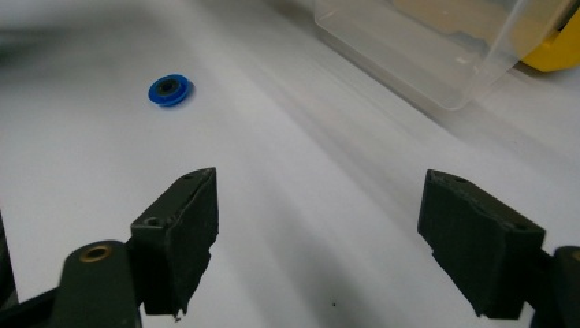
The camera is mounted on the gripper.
How far back from the lens is the blue disc?
[A] 0.212 meters [B] 0.359 meters [C] 0.125 meters
=> A
How wide is the blue disc, so I know how far to open the claw?
[A] 0.047 meters [B] 0.027 meters
=> B
